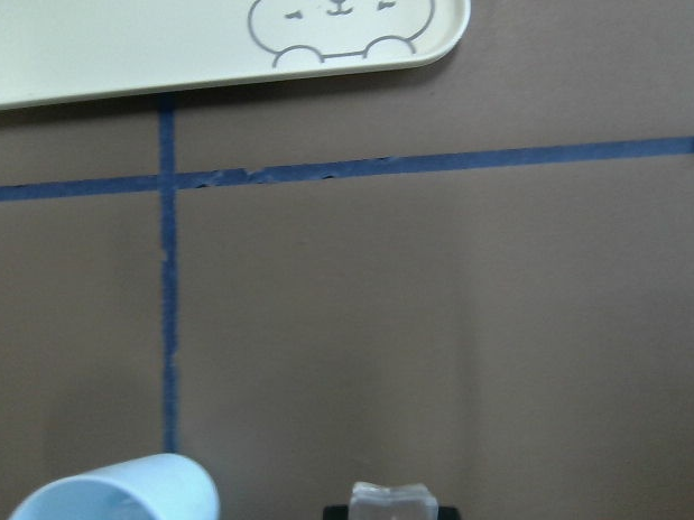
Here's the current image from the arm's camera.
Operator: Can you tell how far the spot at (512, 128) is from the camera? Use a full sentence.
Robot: The range from the camera to the spot at (512, 128) is 29.8 cm.
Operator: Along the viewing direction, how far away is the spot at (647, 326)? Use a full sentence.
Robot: From where the picture was taken, the spot at (647, 326) is about 28.0 cm away.
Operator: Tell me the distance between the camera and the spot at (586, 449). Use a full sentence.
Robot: The spot at (586, 449) is at a depth of 27.5 cm.
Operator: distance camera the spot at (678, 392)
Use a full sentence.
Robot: The spot at (678, 392) lies at roughly 27.4 cm from the camera.
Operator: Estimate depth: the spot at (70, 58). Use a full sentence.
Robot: The spot at (70, 58) sits 32.4 cm from the camera.
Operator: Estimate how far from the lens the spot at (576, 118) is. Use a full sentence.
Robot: The z-distance from the camera to the spot at (576, 118) is 29.6 cm.
